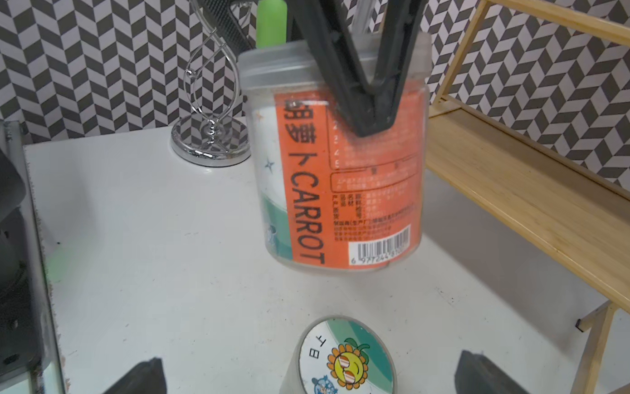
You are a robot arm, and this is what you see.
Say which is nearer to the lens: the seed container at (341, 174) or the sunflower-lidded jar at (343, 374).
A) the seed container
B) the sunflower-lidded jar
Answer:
A
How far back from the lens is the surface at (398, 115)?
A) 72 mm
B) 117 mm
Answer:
B
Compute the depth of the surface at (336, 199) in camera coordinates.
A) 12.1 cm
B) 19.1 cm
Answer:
A
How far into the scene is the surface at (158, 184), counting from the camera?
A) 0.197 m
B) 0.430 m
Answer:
B
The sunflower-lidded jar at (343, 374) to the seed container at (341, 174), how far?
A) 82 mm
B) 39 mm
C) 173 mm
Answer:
C
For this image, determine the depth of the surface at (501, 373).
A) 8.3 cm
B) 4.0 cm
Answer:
A
